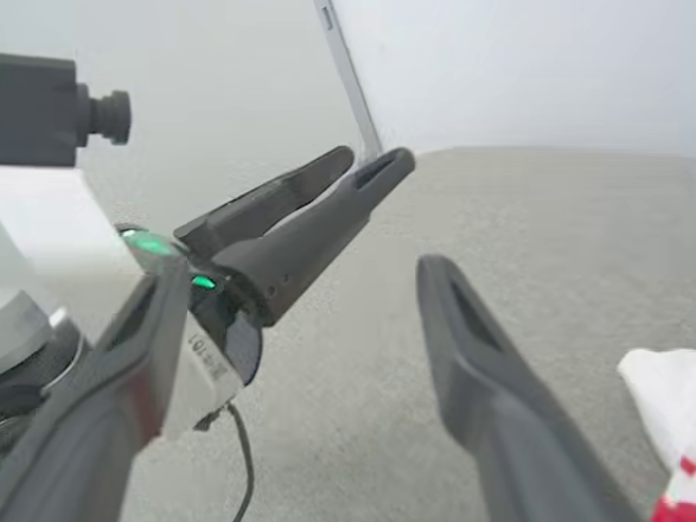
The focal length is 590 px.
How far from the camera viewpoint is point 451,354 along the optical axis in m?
0.09

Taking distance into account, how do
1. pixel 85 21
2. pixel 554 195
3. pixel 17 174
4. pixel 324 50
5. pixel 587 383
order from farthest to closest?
pixel 324 50 > pixel 85 21 > pixel 554 195 > pixel 587 383 > pixel 17 174

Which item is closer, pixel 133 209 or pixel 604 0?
pixel 604 0

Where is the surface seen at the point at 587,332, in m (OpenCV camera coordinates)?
(0.126, 0.038, 0.321)

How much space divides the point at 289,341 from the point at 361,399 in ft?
0.29

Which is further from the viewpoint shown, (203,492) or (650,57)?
(650,57)

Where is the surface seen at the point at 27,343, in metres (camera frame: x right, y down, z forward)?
(-0.098, 0.025, 0.170)

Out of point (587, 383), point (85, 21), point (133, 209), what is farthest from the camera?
point (133, 209)

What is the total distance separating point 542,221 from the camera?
0.43m

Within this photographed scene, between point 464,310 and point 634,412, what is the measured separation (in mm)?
216

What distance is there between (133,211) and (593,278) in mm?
731

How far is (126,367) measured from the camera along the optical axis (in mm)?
79

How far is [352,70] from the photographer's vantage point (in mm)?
1040

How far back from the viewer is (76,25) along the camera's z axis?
797 mm

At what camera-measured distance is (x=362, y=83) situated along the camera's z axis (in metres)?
1.04

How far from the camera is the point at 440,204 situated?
19.94 inches

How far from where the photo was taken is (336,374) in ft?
1.21

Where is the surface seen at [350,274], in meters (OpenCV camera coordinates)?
(0.001, 0.010, 0.457)

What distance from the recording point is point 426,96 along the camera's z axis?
3.069 ft

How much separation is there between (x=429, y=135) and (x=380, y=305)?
2.079 feet

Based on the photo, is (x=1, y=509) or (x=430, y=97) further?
(x=430, y=97)

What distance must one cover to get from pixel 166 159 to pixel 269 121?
202 mm

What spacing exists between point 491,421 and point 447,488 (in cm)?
21.6
